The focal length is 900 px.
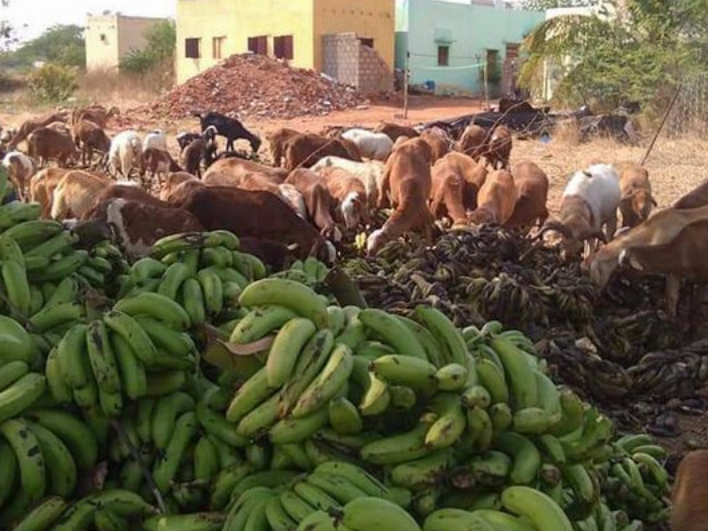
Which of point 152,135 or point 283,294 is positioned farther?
point 152,135

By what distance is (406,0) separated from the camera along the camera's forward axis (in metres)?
41.8

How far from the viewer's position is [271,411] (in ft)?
8.32

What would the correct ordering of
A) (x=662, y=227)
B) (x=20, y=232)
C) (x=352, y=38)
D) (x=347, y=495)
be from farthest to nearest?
1. (x=352, y=38)
2. (x=662, y=227)
3. (x=20, y=232)
4. (x=347, y=495)

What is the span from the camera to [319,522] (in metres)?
2.15

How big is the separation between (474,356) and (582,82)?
85.0 ft

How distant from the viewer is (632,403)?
6650mm

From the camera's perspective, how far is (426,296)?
7.08 meters

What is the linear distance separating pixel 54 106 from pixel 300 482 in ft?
137

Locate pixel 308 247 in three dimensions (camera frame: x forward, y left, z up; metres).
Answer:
(9.32, 0.47, 0.19)

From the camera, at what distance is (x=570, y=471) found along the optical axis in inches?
112

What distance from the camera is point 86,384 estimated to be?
8.74ft

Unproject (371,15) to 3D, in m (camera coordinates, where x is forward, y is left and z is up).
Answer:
(40.42, -0.79, 11.35)

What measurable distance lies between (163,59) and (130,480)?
47970 mm

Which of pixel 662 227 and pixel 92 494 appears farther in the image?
pixel 662 227

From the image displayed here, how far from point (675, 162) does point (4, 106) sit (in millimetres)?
33282

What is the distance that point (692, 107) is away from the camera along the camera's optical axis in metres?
23.6

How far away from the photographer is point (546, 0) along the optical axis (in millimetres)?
32904

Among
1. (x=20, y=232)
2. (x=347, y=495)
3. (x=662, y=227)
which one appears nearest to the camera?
(x=347, y=495)

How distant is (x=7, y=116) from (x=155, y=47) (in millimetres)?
14171

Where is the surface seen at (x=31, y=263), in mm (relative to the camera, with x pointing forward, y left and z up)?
(3343, 1190, 8)

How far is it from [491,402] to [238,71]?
119 ft

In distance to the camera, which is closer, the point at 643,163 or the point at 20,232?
the point at 20,232
